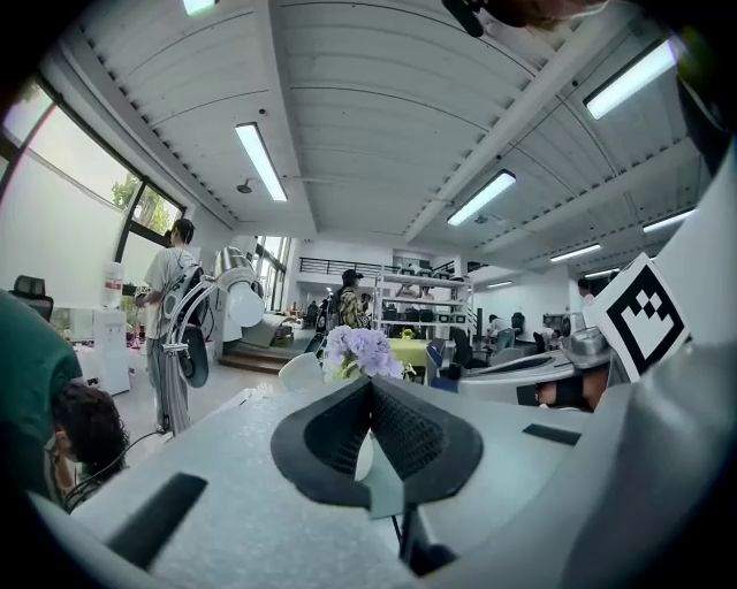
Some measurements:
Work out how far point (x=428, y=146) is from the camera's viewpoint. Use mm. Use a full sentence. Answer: In camera coordinates, point (x=428, y=146) has a depth of 1440 millimetres.
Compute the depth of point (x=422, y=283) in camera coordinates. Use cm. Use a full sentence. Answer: Point (x=422, y=283) is at a depth of 326.5 centimetres.
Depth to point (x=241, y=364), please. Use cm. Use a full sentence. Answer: The camera is separated from point (x=241, y=364) by 231.1 centimetres.
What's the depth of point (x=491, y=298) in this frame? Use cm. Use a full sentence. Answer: Measured from the camera, point (x=491, y=298) is 541.0 centimetres away.
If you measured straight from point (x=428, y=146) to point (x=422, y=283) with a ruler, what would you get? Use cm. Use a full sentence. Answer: The distance separating point (x=428, y=146) and point (x=422, y=283) is roughly 230.0 centimetres.
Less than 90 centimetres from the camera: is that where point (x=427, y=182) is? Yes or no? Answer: no
